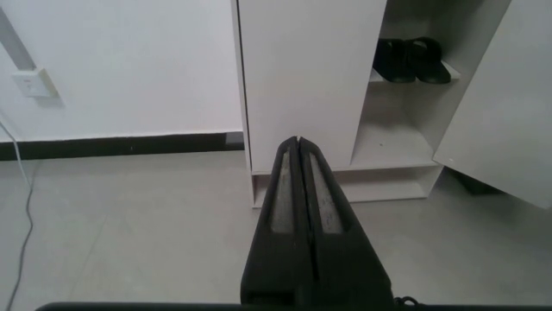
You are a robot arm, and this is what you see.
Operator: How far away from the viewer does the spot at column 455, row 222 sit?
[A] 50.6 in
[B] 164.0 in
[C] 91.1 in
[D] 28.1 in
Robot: [D] 28.1 in
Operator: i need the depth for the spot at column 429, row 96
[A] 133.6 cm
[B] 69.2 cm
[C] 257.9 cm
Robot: [B] 69.2 cm
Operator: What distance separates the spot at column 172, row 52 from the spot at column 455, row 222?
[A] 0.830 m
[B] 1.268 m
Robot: [A] 0.830 m
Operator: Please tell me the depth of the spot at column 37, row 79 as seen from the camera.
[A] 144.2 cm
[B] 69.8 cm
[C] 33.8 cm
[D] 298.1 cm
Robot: [B] 69.8 cm
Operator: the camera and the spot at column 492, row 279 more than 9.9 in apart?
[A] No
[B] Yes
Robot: [B] Yes
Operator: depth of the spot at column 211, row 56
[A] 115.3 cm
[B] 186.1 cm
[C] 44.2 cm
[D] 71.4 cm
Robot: [D] 71.4 cm
